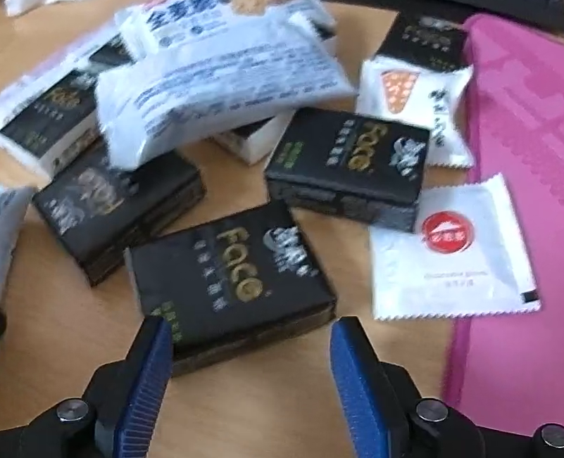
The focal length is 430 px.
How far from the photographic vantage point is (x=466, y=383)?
135 mm

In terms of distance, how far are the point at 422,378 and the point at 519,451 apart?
0.226ft

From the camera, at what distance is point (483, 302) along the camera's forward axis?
14.6 cm

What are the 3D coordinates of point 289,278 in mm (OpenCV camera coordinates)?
(3, 16, 140)

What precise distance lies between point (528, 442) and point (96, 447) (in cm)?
8.6

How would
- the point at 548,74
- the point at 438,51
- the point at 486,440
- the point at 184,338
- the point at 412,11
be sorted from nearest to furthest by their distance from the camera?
the point at 486,440 → the point at 184,338 → the point at 438,51 → the point at 548,74 → the point at 412,11

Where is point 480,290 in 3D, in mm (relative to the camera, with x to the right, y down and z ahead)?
(74, 23, 148)

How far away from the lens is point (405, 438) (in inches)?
2.89

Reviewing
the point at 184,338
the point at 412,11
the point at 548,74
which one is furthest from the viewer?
the point at 412,11

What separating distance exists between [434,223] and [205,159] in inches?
4.15

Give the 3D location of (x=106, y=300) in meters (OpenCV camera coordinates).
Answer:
(-0.067, 0.028, 0.157)

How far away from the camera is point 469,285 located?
15.0cm

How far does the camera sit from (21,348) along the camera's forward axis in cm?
14.4

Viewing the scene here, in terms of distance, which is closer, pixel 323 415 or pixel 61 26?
pixel 323 415

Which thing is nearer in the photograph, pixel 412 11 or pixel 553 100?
pixel 553 100

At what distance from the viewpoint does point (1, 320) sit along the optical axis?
13.4 cm

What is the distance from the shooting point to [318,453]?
12.6 centimetres

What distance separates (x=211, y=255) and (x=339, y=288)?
49mm

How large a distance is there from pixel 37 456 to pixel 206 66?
149mm

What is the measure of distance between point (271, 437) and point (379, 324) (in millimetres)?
55

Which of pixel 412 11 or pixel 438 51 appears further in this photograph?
pixel 412 11

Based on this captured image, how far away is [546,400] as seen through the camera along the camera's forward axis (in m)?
0.128

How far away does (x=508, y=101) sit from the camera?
0.718 feet
